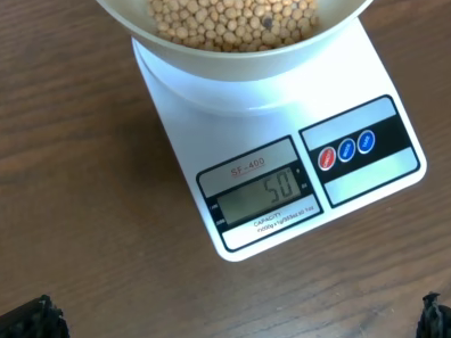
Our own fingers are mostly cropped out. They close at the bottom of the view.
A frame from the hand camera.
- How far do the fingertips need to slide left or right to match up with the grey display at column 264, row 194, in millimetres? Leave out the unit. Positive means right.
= +14
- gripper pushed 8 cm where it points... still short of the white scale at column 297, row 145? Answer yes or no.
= Yes.
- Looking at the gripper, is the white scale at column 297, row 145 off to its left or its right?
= right
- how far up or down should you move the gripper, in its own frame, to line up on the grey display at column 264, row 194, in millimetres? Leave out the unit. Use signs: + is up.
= -33
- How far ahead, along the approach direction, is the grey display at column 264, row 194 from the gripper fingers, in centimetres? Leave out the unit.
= 14.6
